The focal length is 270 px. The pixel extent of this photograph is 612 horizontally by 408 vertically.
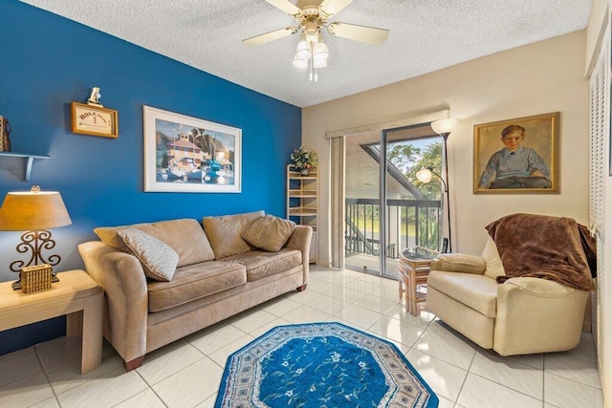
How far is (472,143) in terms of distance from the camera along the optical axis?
2809mm

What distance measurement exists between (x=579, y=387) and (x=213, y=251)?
9.64 ft

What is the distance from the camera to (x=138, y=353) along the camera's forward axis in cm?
174

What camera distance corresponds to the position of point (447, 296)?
7.27 feet

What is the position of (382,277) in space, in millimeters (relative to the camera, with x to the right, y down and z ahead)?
(1054, 1008, 3639)

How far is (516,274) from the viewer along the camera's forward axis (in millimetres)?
2117

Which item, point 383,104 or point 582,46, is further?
point 383,104

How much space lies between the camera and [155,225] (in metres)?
2.51

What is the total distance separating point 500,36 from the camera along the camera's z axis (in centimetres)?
236

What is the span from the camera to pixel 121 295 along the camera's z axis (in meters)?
1.71

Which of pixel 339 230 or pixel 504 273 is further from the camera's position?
pixel 339 230

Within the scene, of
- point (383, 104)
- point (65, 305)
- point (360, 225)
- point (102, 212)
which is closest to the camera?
point (65, 305)

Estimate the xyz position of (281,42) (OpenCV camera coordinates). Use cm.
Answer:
(-23, -150, 247)

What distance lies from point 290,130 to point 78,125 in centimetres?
264

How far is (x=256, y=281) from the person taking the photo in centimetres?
255

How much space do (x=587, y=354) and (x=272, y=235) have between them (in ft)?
9.00

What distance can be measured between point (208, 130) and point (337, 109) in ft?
6.20

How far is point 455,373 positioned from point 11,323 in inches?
105

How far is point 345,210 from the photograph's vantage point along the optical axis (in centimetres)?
411

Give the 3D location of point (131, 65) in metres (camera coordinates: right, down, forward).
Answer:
(-1.65, -1.31, 2.51)

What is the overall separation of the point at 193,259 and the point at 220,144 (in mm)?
1421

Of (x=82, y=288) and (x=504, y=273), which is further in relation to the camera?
(x=504, y=273)

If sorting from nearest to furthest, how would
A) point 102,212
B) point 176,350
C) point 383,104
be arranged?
1. point 176,350
2. point 102,212
3. point 383,104
